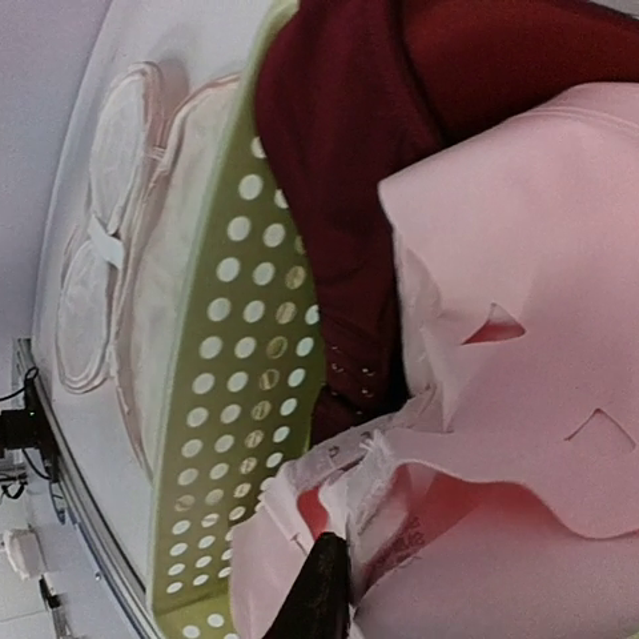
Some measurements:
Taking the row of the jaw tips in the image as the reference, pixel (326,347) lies above it.
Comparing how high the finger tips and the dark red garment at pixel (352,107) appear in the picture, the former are lower.
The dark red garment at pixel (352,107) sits 4.4 inches from the gripper's fingertips.
